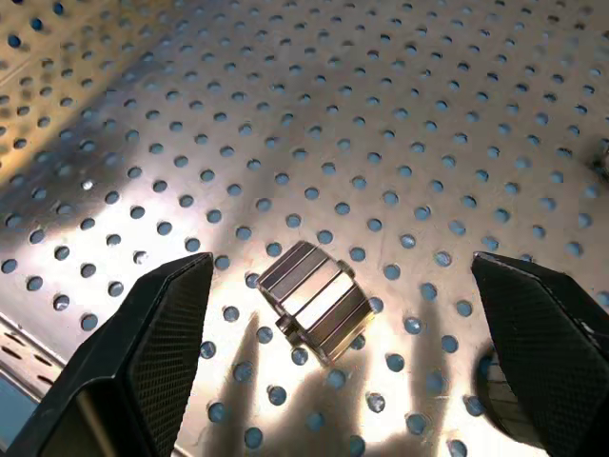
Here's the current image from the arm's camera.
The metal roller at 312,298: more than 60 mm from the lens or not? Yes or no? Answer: yes
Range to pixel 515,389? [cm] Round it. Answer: 8 cm
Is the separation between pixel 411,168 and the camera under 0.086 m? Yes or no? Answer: no
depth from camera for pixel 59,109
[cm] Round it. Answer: 19 cm
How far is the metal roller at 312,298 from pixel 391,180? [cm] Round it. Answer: 9 cm
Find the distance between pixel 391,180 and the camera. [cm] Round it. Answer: 18 cm
